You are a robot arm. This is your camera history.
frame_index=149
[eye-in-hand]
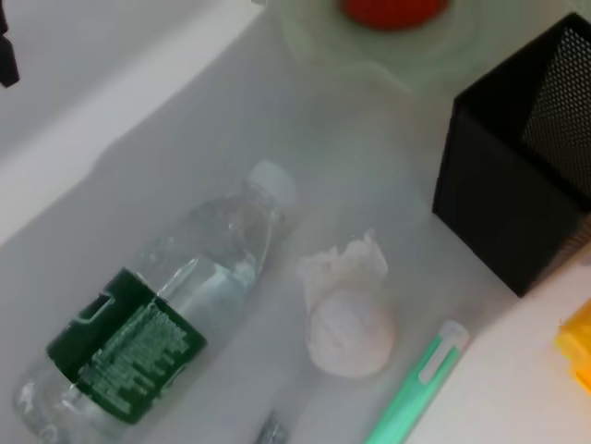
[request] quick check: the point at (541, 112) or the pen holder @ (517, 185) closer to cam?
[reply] Pretty sure it's the pen holder @ (517, 185).
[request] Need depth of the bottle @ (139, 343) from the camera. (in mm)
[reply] Estimated at 282 mm.
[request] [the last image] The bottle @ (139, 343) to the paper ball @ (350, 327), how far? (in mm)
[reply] Around 113 mm, point to point.
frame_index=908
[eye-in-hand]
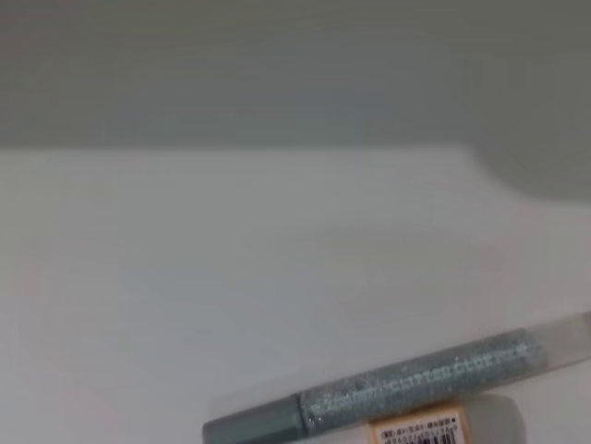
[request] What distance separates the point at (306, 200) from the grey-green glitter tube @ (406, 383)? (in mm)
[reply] About 70 mm, straight-line.
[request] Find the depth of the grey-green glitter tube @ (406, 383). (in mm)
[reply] Maybe 187 mm.
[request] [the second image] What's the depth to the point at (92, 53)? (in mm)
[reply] Around 194 mm.
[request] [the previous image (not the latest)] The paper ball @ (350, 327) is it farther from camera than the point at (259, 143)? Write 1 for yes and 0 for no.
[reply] 0
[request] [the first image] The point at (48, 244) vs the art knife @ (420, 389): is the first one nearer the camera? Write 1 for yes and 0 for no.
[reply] 0
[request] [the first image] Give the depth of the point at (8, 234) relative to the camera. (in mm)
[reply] Close to 362 mm.
